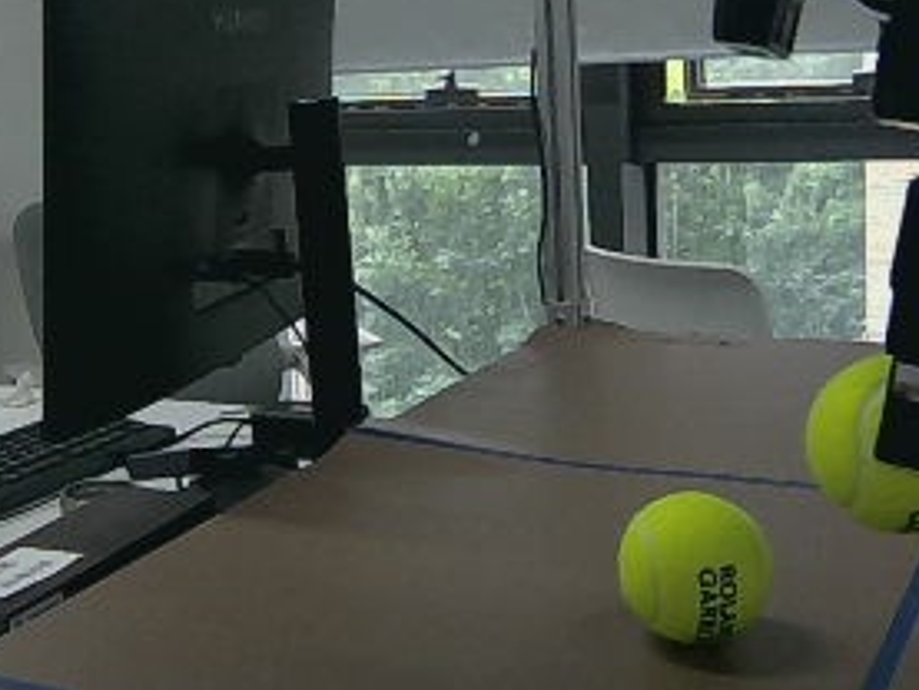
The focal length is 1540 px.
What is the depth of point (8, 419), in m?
1.60
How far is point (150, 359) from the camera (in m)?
1.08
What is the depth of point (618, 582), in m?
0.79
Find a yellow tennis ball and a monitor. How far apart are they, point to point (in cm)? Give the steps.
Yellow tennis ball: at (691, 562), depth ≈ 68.5 cm
Monitor: at (190, 137), depth ≈ 112.4 cm
Gap across the image ≈ 35.0 cm
Depth gap = 112.4 − 68.5 = 43.9 cm
Distance = √(gap across the image² + depth gap²) = √(35.0² + 43.9²) = 56.1 cm
